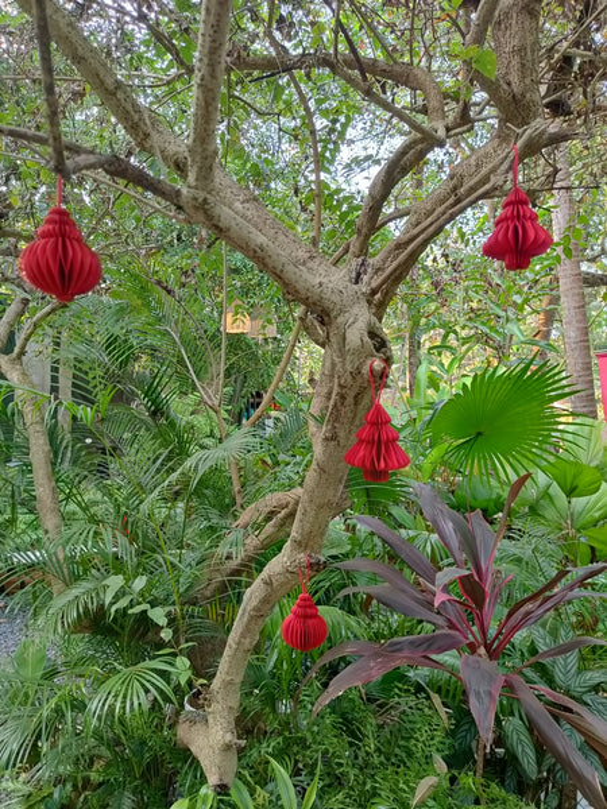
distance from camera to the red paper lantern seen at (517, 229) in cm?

116.5 centimetres

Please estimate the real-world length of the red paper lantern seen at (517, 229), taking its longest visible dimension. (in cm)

19.2 centimetres

